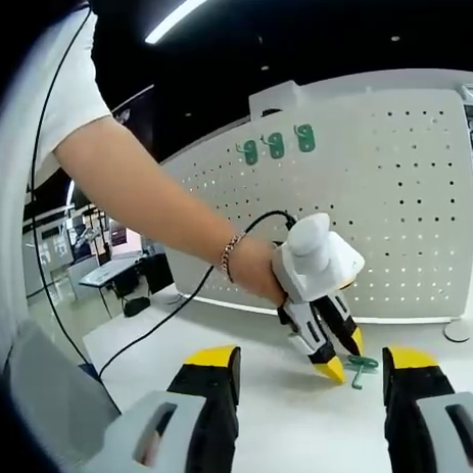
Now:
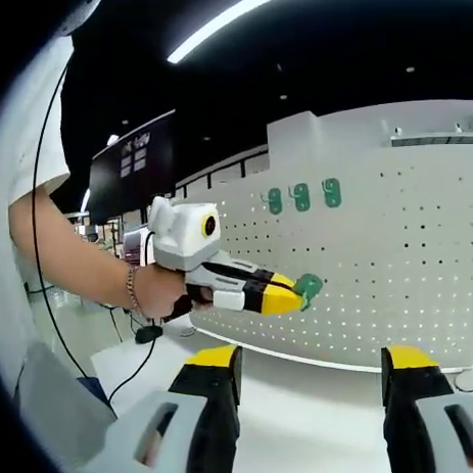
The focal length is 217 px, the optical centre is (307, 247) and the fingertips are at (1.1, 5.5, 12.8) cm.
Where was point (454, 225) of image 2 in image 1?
[431, 164]
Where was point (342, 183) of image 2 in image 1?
[315, 128]
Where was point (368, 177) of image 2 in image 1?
[341, 121]
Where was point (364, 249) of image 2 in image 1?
[339, 192]
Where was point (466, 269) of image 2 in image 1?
[446, 209]
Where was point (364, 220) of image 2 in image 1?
[338, 162]
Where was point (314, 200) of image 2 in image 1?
[288, 147]
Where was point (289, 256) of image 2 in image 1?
[266, 206]
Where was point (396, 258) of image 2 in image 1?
[373, 199]
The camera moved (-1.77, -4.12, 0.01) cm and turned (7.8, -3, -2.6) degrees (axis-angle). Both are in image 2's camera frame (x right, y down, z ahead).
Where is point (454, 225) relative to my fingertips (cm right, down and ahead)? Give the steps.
Match in image 1: (431, 164)
Lens distortion: too large to triangulate
Depth by eye ≈ 25.2 cm
Right of the camera ≈ 20.5 cm
Down from the camera ≈ -3.1 cm
Offset = (right, down, depth) - fingertips = (20.5, -3.1, 25.2) - (1.1, 5.5, 12.8) = (19.4, -8.6, 12.4) cm
Is that point where the fingertips would close? no
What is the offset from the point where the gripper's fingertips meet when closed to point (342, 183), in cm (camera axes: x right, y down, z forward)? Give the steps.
Match in image 1: (315, 128)
Lens distortion: too large to triangulate
Depth by eye ≈ 31.1 cm
Right of the camera ≈ 5.3 cm
Down from the camera ≈ -9.6 cm
Offset = (right, down, depth) - fingertips = (5.3, -9.6, 31.1) - (1.1, 5.5, 12.8) = (4.2, -15.1, 18.3) cm
Is that point where the fingertips would close? no
